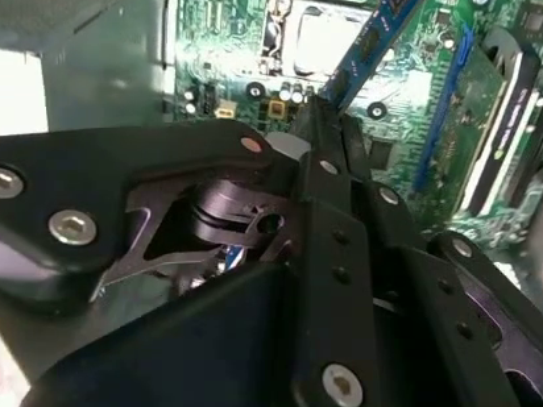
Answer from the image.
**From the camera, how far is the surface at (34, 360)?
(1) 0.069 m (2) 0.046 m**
1

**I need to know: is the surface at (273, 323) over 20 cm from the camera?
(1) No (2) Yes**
1

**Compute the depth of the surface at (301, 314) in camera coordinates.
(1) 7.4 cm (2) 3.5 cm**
1

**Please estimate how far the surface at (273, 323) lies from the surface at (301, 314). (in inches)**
0.3 in

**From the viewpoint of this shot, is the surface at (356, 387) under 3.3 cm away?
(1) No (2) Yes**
1

